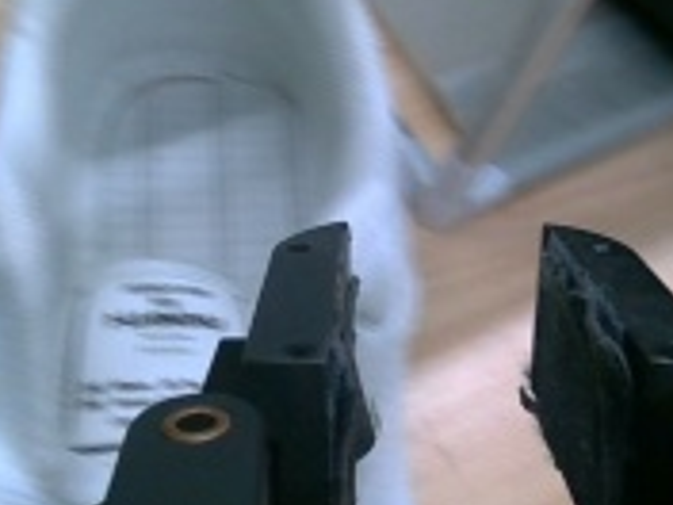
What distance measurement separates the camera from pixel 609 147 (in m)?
0.273

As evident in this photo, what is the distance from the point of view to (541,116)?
0.266 metres

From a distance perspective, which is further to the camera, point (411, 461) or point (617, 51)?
point (617, 51)

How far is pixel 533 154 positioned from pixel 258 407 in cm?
19.9

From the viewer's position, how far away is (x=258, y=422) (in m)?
0.072

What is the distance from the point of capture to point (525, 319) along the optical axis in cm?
23.8

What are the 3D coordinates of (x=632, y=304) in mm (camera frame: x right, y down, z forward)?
(31, 5, 86)

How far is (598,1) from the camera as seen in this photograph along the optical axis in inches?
11.75

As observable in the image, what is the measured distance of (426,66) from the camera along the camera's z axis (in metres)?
0.267

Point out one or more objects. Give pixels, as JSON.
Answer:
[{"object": "white sneaker", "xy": [170, 208]}]

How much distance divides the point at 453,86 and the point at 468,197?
0.044m

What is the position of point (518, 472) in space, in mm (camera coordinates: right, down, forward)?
(48, 58, 217)

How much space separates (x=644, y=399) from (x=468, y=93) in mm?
200

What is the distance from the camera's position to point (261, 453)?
6.9cm

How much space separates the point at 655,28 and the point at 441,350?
0.153m

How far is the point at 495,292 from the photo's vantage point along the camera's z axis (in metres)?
0.241
